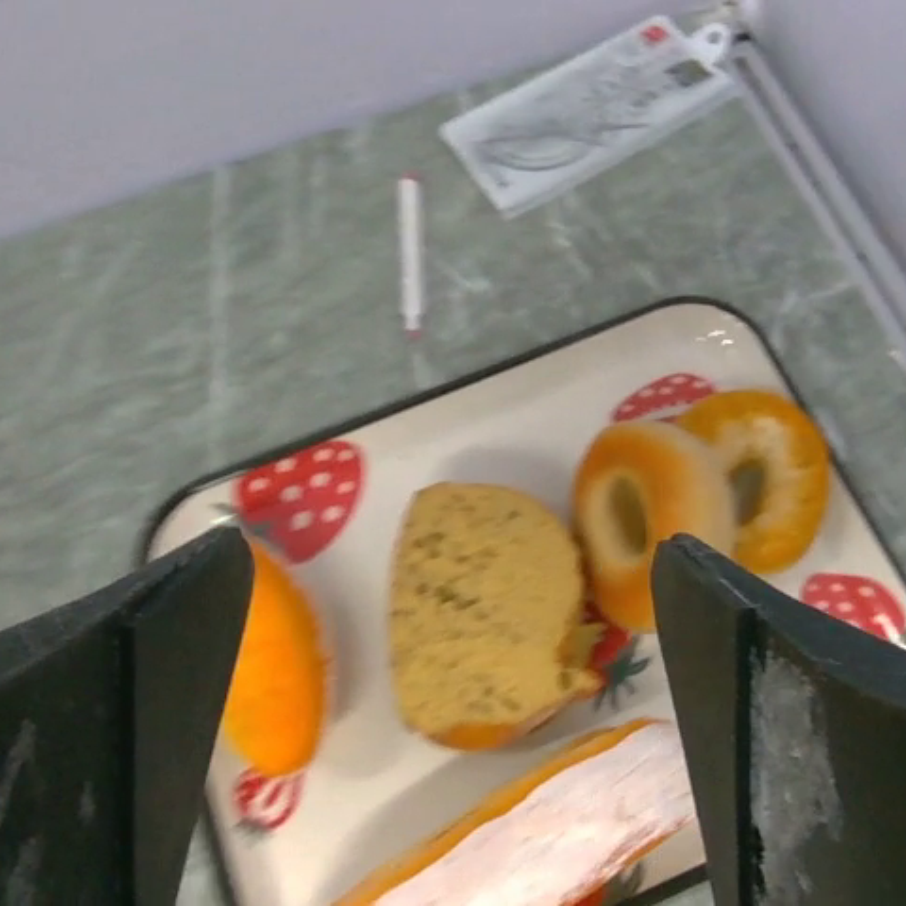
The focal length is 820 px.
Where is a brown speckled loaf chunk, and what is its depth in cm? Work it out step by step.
Position in the image: (486, 589)
Opposite edges: (464, 483), (505, 743)
Size in pixels = √((505 − 464)² + (743 − 483)²) = 263 px
Actual size ≈ 11.6 cm
Depth = focal length × actual size / size in pixels = 820 × 11.6 / 263 = 36.2 cm
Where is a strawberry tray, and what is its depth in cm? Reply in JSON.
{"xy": [308, 829], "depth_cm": 38.2}
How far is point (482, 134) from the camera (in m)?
0.512
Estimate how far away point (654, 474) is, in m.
0.361
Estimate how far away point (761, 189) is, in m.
0.496
